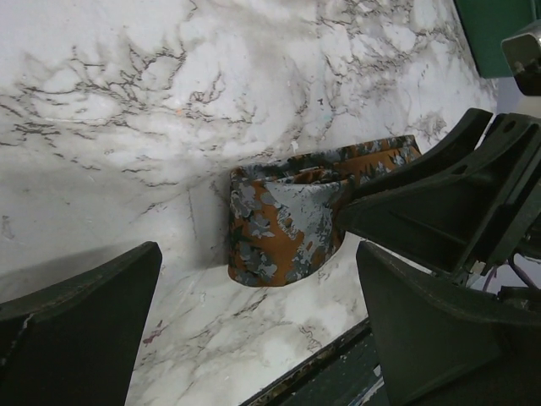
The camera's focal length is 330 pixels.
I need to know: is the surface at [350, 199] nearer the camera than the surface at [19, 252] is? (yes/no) No.
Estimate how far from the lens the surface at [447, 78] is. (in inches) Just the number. 18
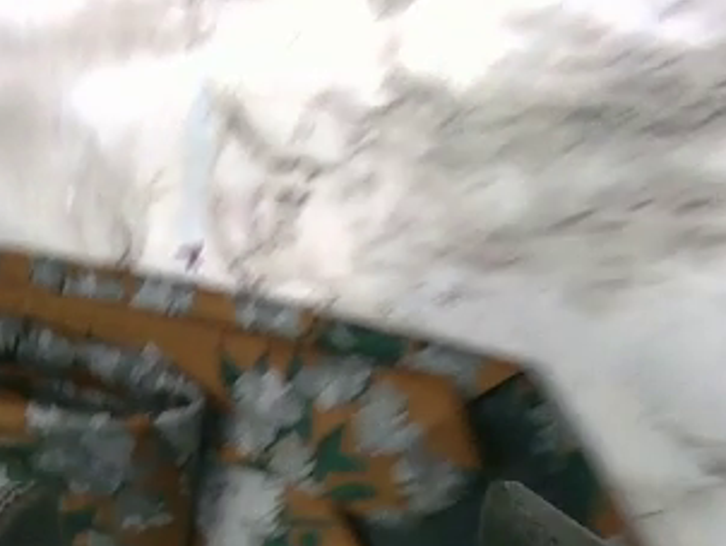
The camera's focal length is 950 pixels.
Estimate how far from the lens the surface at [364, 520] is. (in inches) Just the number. 8
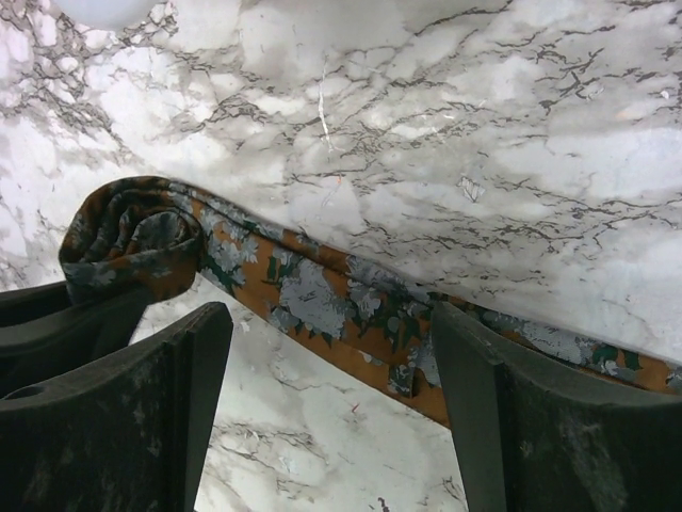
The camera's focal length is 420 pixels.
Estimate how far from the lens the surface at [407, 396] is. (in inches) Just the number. 8
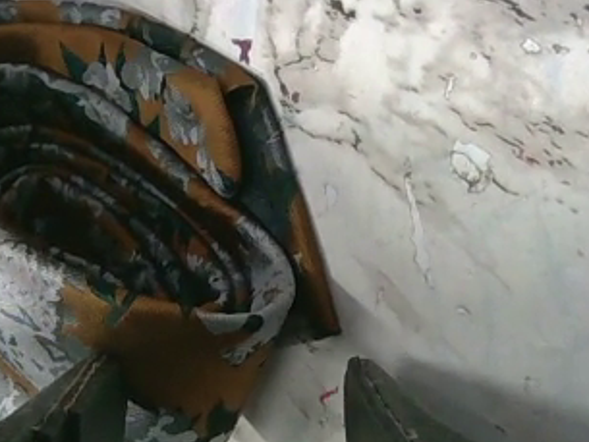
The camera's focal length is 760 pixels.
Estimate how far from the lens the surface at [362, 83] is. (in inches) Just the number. 6
